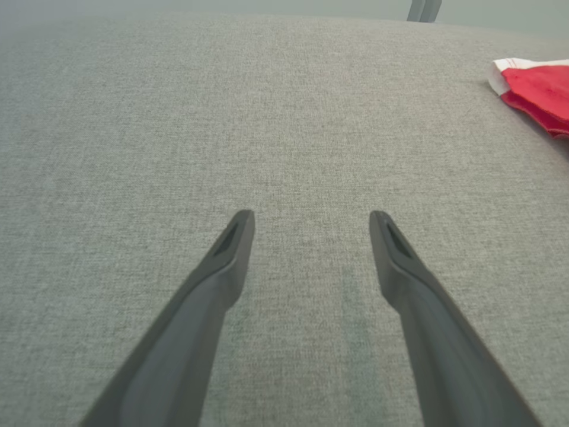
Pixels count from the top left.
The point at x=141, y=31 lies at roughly 24.9 centimeters from the camera.
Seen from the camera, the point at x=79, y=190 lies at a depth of 15.6 centimeters.
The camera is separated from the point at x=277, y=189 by 15.6 centimeters.
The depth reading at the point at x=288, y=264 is 13.4 centimeters.
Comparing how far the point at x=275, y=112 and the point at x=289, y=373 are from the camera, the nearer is the point at x=289, y=373.
